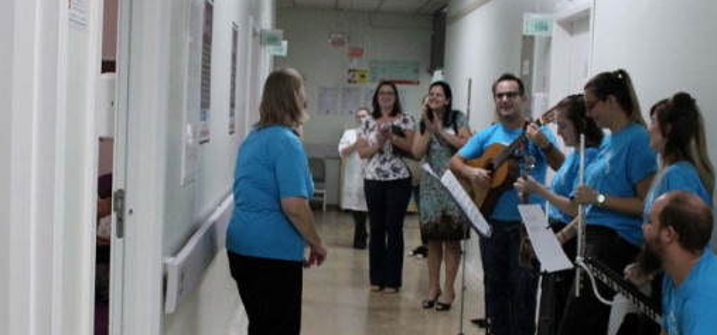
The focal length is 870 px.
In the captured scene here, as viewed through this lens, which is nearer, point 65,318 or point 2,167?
point 2,167

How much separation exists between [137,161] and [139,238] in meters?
0.22

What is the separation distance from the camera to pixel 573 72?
5436mm

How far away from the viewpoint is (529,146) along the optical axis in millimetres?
4440

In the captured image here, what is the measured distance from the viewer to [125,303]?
98.8 inches

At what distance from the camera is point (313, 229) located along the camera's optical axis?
3303 millimetres

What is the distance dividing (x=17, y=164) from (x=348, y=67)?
1058 centimetres

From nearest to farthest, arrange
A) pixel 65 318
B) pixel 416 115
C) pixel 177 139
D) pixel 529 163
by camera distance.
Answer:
pixel 65 318 → pixel 177 139 → pixel 529 163 → pixel 416 115

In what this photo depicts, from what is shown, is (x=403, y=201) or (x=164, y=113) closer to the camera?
(x=164, y=113)

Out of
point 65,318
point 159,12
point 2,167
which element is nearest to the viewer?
point 2,167

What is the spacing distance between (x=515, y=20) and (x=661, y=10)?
2.77 metres

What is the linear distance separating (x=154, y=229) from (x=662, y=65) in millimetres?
2444

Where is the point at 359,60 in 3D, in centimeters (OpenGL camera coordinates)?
(1, 149, -1204)

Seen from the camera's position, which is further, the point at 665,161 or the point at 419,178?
the point at 419,178

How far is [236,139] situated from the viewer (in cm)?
588

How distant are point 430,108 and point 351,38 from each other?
6608 millimetres

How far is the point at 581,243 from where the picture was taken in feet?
10.5

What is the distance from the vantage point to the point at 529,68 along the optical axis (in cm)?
611

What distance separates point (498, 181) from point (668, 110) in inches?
54.2

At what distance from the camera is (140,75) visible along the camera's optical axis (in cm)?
243

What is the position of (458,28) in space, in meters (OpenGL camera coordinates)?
(1.06, 1.47, -9.34)

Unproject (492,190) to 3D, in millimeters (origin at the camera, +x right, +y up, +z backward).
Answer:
(685, -117, -4482)

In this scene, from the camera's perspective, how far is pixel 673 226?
254 centimetres
